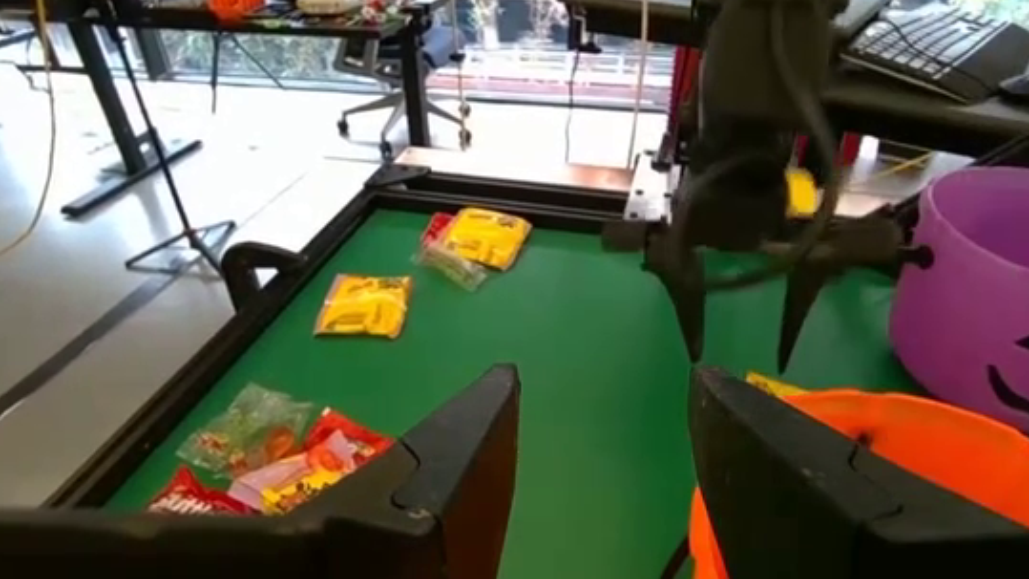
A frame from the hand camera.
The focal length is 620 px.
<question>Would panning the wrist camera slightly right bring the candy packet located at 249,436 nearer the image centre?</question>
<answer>no</answer>
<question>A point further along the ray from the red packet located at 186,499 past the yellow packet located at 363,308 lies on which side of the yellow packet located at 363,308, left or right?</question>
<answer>right</answer>
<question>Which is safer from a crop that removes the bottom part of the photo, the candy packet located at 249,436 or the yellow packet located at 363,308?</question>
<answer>the yellow packet</answer>
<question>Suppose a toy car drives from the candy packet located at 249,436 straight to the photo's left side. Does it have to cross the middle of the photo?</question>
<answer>no</answer>
